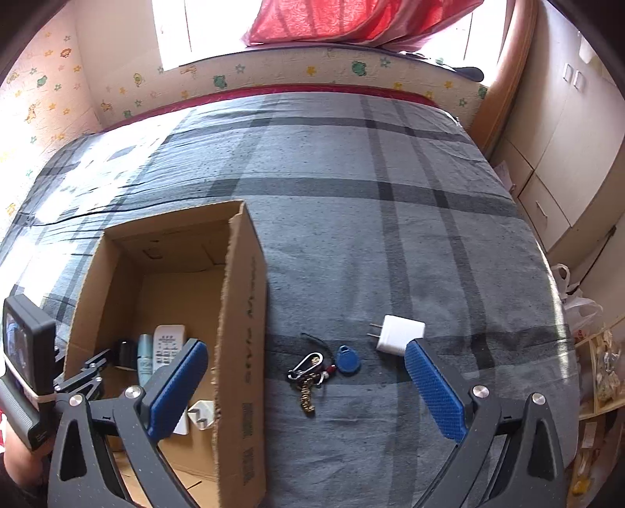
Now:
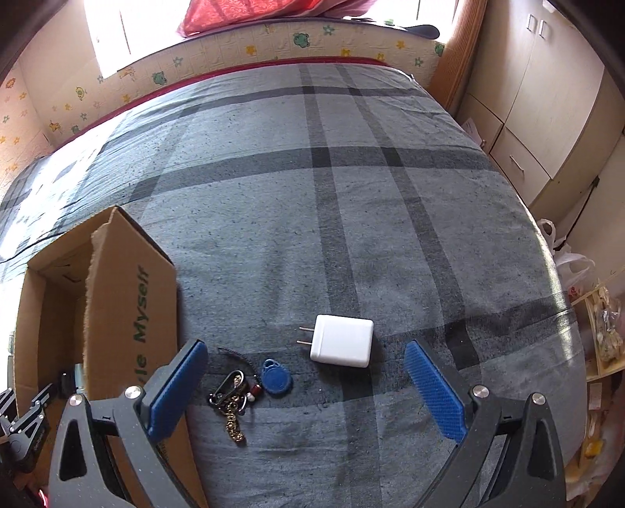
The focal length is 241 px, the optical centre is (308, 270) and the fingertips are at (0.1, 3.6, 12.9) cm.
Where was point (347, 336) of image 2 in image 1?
[407, 333]
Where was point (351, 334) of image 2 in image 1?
[409, 332]
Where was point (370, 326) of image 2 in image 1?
[423, 327]
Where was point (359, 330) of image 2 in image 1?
[415, 329]
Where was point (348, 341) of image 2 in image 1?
[407, 336]
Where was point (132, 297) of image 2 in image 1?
[247, 280]
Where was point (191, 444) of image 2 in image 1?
[264, 414]
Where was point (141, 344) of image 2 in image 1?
[250, 319]
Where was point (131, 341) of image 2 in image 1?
[245, 315]
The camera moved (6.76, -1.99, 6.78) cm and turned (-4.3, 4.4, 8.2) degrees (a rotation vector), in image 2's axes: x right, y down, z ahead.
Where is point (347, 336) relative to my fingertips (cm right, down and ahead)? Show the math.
In image 1: (407, 333)
Lens distortion: too large to triangulate
Depth by eye: about 19.7 cm
Right of the camera: about 3.4 cm
Down from the camera: about 5.5 cm
Offset = (right, down, depth) - fingertips = (3.4, 5.5, 19.7) - (0.1, 3.6, 12.9) = (3.3, 1.9, 6.8) cm
Between the fingers? no
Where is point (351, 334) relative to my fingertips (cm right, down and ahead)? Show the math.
In image 1: (409, 332)
Lens distortion: too large to triangulate
Depth by eye: about 19.7 cm
Right of the camera: about 3.7 cm
Down from the camera: about 5.4 cm
Offset = (right, down, depth) - fingertips = (3.7, 5.4, 19.7) - (0.1, 3.6, 12.9) = (3.6, 1.8, 6.8) cm
Between the fingers? no
